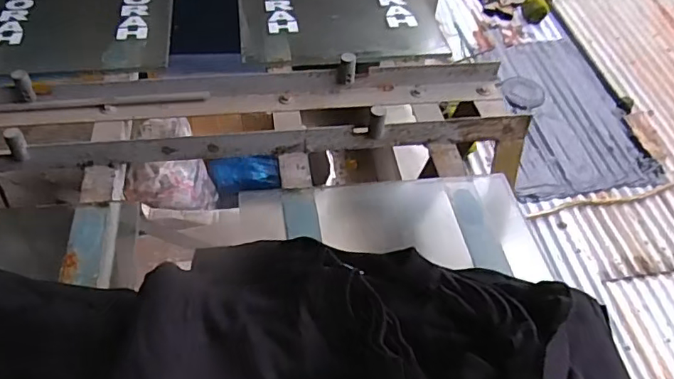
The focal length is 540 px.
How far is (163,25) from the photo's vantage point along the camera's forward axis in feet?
3.780

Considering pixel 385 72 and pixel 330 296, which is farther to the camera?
pixel 385 72

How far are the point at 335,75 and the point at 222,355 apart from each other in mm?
598

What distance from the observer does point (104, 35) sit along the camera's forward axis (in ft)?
3.659

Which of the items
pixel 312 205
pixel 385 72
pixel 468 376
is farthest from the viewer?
pixel 385 72

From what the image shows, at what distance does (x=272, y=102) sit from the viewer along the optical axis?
3.241ft

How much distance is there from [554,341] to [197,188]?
1.414 metres

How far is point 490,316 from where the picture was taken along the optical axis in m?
0.573

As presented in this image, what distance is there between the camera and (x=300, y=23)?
1175mm

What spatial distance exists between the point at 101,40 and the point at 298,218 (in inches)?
24.56

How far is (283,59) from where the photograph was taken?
1.082 m

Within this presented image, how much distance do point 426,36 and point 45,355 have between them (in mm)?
927

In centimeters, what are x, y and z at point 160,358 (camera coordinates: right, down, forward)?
(-17.4, 16.5, 51.2)

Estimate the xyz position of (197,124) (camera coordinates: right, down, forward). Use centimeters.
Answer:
(-49.7, -23.0, 189.8)

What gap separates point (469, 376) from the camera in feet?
1.679

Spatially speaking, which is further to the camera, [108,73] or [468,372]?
[108,73]

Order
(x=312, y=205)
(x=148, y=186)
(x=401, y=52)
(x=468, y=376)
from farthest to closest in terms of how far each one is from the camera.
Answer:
(x=148, y=186) → (x=401, y=52) → (x=312, y=205) → (x=468, y=376)

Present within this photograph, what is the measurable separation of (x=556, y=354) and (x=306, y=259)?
27.9 cm

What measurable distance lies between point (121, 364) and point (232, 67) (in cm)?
68.2

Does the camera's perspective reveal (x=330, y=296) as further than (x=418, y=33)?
No

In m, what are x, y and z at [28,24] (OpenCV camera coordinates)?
(-0.665, -0.354, 1.136)

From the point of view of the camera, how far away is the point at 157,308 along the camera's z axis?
55.9cm

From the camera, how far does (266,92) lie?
987 millimetres
